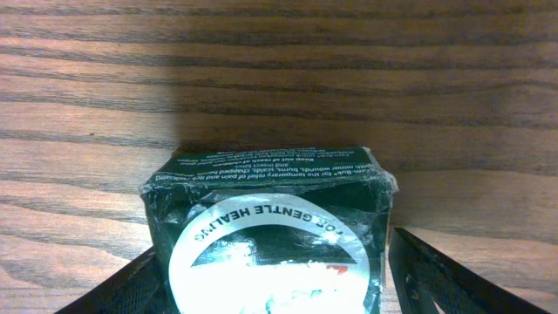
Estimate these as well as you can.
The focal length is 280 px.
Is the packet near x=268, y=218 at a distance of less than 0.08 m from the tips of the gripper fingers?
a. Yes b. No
a. Yes
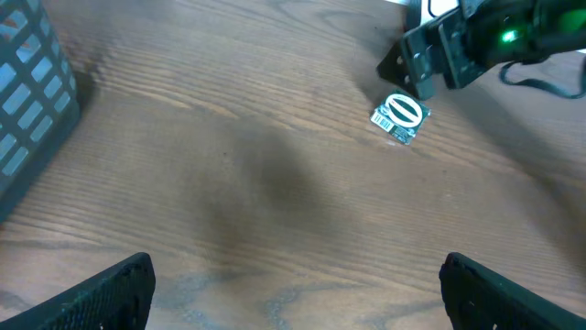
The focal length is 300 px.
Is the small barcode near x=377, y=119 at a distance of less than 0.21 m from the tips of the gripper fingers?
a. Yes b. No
b. No
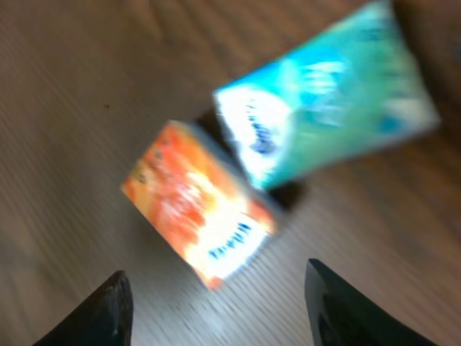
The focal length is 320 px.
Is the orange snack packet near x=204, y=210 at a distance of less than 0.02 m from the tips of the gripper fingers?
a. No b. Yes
a. No
